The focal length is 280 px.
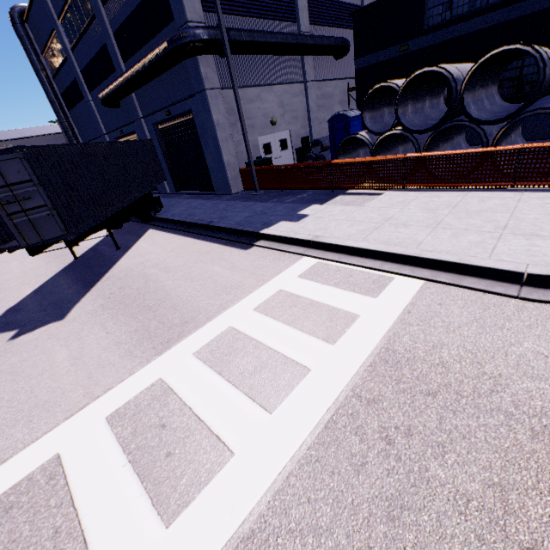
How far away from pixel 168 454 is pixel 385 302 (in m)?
3.93

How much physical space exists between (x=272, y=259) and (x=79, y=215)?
239 inches

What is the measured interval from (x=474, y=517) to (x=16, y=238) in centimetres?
1000

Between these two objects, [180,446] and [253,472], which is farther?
[180,446]

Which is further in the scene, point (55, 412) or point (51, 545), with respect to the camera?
point (55, 412)

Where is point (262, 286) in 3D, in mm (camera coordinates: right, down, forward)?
(-279, 259, 6148)

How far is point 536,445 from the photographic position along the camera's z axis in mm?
2578

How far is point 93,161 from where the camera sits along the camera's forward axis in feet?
31.7

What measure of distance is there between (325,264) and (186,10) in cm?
1341

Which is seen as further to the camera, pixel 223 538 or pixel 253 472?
pixel 253 472

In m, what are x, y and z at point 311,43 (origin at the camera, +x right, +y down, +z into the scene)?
(2.10, -13.32, 15.82)

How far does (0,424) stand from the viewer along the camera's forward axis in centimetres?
404

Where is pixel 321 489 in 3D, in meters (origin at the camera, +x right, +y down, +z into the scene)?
(0.44, 2.02, 2.59)

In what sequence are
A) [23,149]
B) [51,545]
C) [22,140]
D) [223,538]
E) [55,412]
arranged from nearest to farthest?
1. [223,538]
2. [51,545]
3. [55,412]
4. [23,149]
5. [22,140]

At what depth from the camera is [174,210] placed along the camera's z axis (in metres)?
14.1

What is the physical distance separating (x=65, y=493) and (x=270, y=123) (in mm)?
18099

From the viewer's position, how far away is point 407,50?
14984 mm

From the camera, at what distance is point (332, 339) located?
4.30 metres

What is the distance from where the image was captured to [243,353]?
4387 mm

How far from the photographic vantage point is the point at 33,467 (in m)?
3.34

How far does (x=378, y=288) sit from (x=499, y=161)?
612cm

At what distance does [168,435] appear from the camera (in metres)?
3.38

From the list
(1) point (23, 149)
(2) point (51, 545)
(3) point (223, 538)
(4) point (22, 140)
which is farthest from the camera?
(4) point (22, 140)
